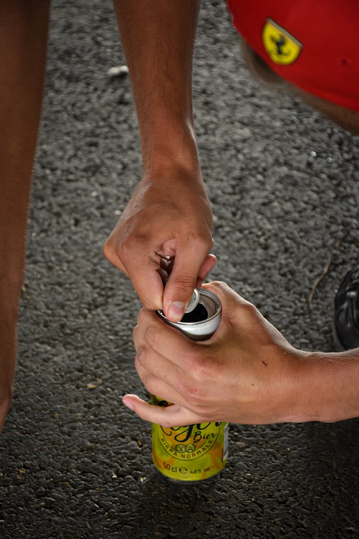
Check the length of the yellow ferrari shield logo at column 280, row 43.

3.9 centimeters

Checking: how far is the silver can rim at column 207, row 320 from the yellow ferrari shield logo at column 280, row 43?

22.9 centimeters

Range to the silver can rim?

82.1 centimeters

